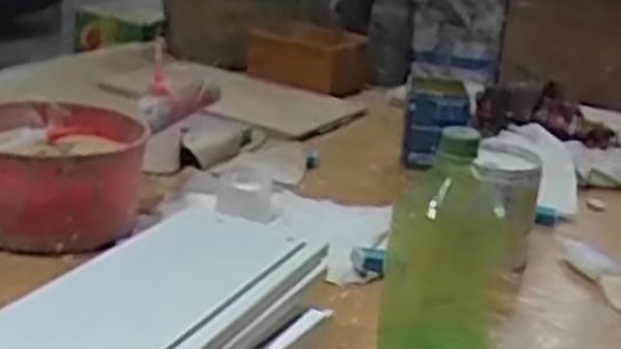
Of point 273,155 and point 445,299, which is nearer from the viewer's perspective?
point 445,299

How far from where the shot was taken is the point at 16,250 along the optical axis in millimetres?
873

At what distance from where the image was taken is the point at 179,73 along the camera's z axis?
1.492 metres

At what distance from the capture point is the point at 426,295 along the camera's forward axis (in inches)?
27.20

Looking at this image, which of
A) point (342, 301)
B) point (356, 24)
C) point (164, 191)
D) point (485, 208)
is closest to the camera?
point (485, 208)

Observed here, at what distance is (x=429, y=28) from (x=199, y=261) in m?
1.007

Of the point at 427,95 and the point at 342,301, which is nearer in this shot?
the point at 342,301

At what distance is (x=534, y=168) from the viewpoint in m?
0.928

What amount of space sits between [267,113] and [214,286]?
796 mm

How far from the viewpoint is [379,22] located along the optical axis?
1.589m

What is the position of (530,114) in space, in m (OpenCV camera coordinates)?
(0.339, -0.092, 1.349)

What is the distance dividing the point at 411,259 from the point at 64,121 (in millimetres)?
480

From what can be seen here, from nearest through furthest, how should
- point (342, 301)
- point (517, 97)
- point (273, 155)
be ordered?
point (342, 301) → point (273, 155) → point (517, 97)

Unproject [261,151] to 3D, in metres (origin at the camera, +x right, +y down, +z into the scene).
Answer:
(-0.064, -0.030, 1.177)

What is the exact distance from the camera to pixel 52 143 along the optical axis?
95.4 cm

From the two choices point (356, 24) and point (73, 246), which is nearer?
point (73, 246)

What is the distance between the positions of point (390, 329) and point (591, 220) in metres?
0.488

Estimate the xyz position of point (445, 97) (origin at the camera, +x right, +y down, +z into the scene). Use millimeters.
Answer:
(182, -104, 1185)

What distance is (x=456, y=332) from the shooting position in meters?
0.714

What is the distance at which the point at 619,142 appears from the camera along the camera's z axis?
130.0 cm

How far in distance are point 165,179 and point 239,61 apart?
45.0 centimetres

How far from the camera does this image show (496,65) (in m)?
1.621

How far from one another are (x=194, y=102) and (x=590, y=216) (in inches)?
20.33
